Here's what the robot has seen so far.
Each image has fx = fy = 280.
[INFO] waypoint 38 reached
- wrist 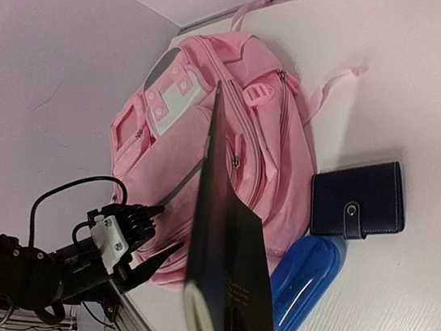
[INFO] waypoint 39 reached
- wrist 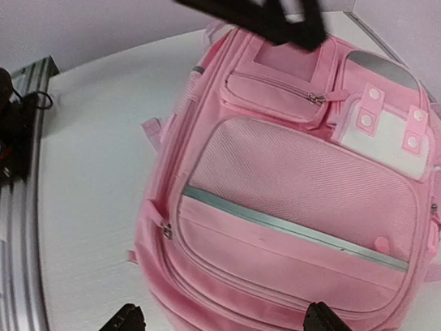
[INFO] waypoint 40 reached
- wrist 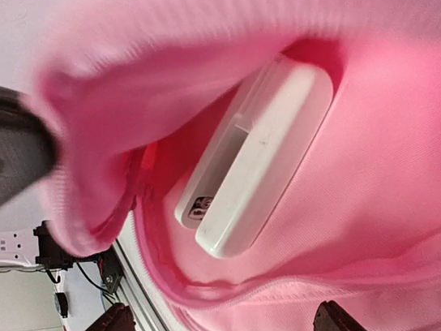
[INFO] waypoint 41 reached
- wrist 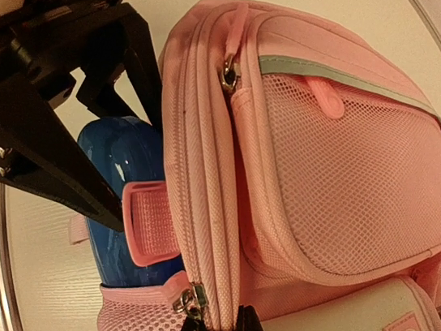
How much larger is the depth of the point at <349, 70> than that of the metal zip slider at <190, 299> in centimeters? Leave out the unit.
5.1
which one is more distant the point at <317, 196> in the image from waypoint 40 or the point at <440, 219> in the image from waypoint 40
point at <317, 196> in the image from waypoint 40
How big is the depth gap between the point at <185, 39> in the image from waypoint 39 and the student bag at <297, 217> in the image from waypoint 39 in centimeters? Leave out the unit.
30.8
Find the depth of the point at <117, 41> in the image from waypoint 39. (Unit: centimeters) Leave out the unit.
53.7
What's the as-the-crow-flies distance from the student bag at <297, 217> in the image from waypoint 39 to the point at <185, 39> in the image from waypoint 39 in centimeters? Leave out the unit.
45.4
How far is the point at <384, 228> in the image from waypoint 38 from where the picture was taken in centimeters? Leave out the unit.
24.2
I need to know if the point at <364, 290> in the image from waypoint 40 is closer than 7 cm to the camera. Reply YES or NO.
NO
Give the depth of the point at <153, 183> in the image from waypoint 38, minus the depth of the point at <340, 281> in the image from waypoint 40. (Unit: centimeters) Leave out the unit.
25.6
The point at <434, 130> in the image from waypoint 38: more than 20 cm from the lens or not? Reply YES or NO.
YES
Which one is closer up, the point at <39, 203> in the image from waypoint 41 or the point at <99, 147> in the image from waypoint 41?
point at <99, 147> in the image from waypoint 41
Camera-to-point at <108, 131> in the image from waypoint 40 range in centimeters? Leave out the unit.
11.5
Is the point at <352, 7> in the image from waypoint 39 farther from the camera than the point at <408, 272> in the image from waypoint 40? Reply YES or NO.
YES
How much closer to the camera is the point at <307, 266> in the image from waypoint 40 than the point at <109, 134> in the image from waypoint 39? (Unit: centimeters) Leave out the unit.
26.8
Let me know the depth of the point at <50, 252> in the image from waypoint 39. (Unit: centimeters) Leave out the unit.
32.4
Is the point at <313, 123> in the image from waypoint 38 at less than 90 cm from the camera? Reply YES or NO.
YES
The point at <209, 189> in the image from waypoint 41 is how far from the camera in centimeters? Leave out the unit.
9.2
